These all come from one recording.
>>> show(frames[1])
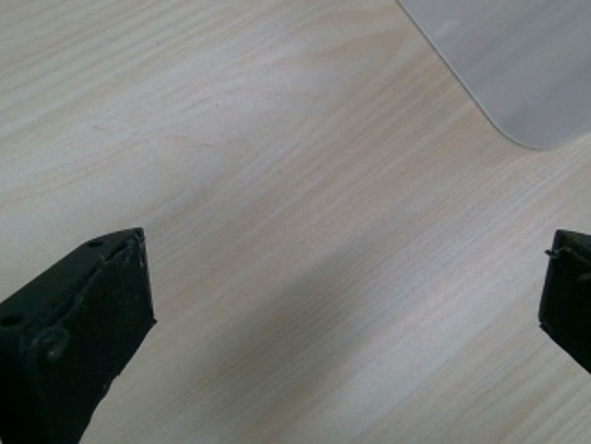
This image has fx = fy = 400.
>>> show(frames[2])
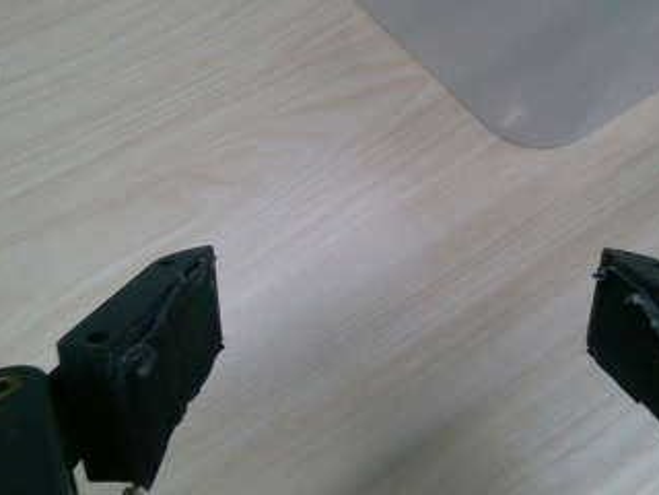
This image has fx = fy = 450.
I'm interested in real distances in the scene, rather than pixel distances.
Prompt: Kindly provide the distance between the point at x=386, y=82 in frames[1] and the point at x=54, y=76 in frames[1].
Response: 148 mm

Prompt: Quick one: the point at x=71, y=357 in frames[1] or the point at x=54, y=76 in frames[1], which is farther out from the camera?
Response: the point at x=54, y=76 in frames[1]

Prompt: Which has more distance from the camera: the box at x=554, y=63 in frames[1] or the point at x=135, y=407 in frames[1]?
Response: the box at x=554, y=63 in frames[1]

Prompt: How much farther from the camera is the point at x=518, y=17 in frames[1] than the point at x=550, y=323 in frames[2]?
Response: 48 mm

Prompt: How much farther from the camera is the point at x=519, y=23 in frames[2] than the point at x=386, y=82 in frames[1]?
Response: 33 mm

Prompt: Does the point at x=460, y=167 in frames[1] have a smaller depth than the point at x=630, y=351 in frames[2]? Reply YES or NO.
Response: NO

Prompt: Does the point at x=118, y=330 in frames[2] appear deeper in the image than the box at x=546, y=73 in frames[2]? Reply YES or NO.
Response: NO

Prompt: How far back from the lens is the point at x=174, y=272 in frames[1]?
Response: 165 mm

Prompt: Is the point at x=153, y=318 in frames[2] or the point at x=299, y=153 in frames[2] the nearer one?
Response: the point at x=153, y=318 in frames[2]

